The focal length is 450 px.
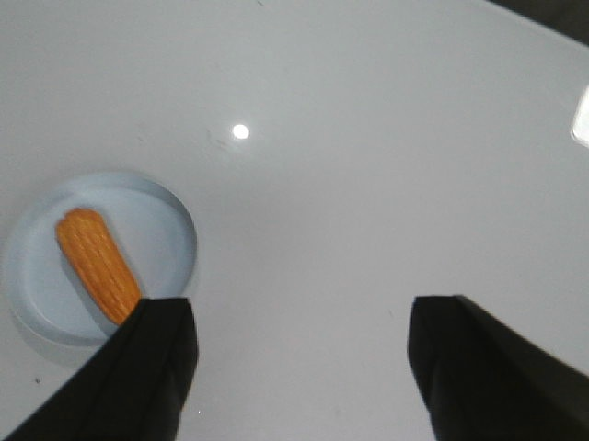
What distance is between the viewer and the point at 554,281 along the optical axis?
1.738 feet

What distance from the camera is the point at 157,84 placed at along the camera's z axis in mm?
545

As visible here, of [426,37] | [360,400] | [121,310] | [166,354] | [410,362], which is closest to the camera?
[166,354]

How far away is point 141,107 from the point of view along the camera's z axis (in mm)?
532

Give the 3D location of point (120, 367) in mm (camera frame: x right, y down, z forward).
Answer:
(-31, 29, 84)

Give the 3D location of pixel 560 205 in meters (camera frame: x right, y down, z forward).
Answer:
(0.333, -0.006, 0.565)

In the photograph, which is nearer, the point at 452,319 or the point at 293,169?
the point at 452,319

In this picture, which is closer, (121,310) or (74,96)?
(121,310)

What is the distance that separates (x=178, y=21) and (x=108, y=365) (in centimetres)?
57.4

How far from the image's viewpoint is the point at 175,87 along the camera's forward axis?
21.51 inches

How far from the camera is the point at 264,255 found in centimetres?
49.3

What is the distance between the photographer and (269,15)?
602mm

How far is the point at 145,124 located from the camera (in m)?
0.53

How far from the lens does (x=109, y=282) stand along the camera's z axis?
42.7cm

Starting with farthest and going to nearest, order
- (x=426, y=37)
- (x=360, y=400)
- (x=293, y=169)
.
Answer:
(x=426, y=37), (x=293, y=169), (x=360, y=400)

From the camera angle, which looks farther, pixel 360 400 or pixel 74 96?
pixel 74 96

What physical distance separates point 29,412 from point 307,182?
1.162ft

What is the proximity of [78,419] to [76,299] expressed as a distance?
1.390 feet

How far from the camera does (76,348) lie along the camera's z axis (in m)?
0.44

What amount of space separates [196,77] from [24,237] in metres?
0.26

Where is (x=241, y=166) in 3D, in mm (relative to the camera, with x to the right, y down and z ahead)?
(-58, -50, 524)

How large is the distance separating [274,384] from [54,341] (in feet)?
0.70

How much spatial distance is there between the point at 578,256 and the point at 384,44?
35.9 centimetres
